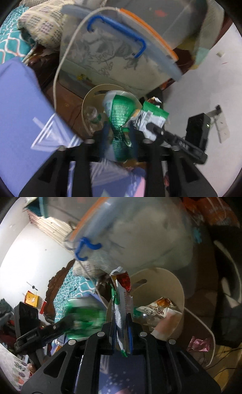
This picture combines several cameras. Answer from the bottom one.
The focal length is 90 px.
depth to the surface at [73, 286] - 113.1 centimeters
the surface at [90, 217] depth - 14.9 centimeters
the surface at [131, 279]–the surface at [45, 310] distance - 253.3 centimeters
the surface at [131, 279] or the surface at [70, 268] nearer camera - the surface at [131, 279]
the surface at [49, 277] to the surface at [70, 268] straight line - 60.3 centimeters
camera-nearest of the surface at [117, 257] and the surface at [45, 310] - the surface at [117, 257]
